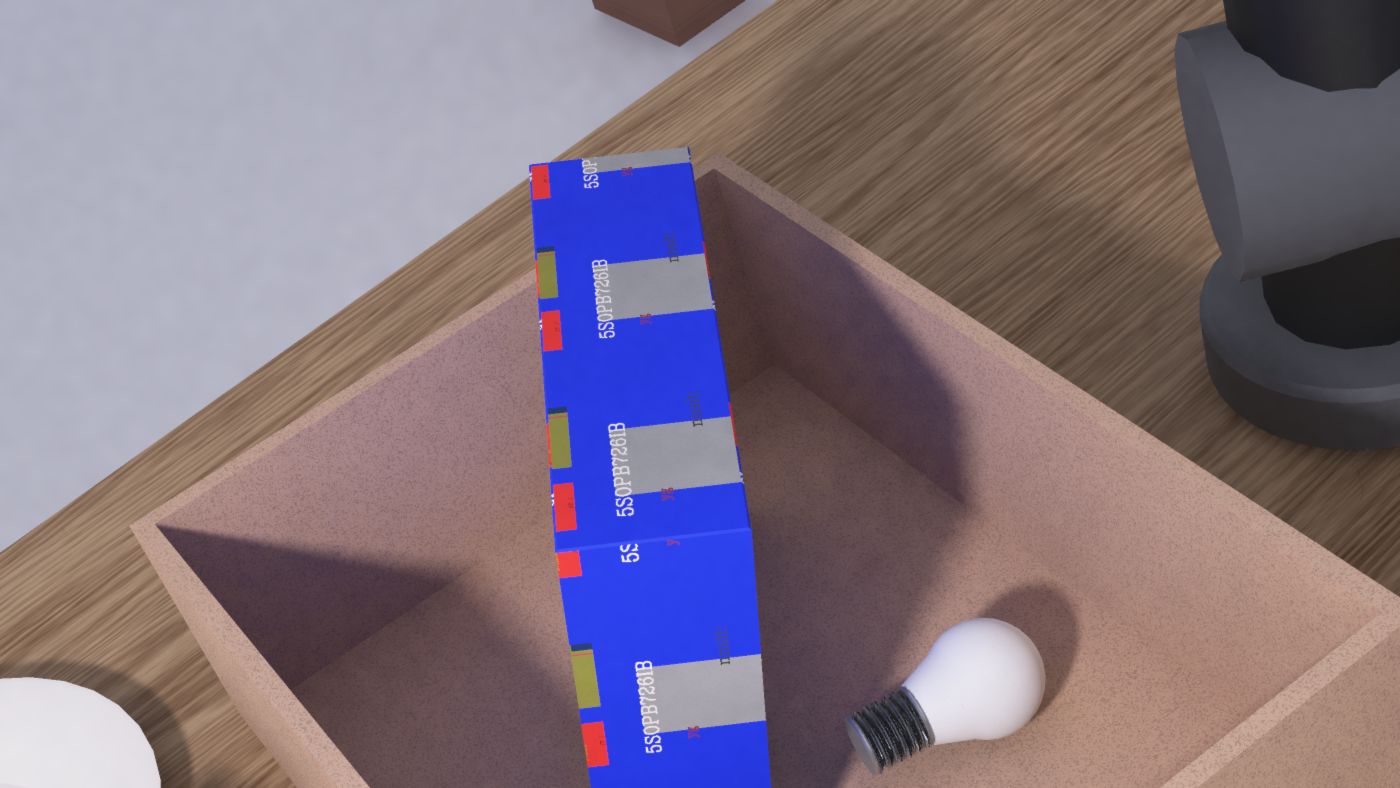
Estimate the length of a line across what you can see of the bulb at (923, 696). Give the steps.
Physical size ≈ 7.8 cm
Endpoints: (844, 721), (1042, 661)
Size in pixels = √((1042 - 844)² + (721 - 661)²) = 207 px
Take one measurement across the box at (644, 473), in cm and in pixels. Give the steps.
Physical size ≈ 6.2 cm
Endpoints: (550, 481), (740, 466)
Size in pixels = √((740 - 550)² + (481 - 466)²) = 191 px
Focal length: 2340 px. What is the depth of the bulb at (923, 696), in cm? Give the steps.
Depth = focal length · physical size / size in pixels = 2340 · 7.8 / 207 = 88.2 cm
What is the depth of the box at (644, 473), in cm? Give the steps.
Depth = focal length · physical size / size in pixels = 2340 · 6.2 / 191 = 76.0 cm
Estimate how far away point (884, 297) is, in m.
0.945
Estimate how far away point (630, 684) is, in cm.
78.3
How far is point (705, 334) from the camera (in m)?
0.818
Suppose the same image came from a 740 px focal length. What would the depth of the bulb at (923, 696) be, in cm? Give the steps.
Depth = focal length · physical size / size in pixels = 740 · 7.8 / 207 = 27.9 cm
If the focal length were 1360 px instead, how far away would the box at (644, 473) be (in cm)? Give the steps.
Depth = focal length · physical size / size in pixels = 1360 · 6.2 / 191 = 44.1 cm
